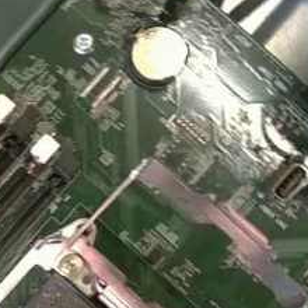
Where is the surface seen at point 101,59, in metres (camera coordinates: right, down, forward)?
(-0.020, -0.035, 0.211)

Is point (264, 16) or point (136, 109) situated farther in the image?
point (264, 16)

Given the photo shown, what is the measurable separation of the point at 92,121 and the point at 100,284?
0.198 feet

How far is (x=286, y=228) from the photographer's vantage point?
0.214 metres

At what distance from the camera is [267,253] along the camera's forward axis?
0.695 feet

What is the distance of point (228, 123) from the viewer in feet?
0.707

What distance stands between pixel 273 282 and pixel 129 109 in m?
0.083

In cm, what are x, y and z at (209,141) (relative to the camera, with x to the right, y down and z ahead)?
(2.0, -0.4, 21.4)

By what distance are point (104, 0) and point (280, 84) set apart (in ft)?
0.239

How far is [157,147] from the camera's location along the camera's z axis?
0.211 m

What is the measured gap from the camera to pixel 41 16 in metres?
0.207

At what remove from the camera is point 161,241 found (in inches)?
8.15

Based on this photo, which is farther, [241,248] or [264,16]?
[264,16]

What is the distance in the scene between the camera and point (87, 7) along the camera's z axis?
21.3 cm

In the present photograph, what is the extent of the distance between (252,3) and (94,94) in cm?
7.6

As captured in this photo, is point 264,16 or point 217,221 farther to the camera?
point 264,16

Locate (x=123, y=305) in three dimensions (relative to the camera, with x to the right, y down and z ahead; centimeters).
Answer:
(-1.0, 5.4, 19.4)

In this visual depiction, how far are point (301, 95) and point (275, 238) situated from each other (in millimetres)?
54

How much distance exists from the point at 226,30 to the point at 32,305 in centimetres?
12.5

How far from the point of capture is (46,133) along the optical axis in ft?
0.667

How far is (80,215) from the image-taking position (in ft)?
0.668
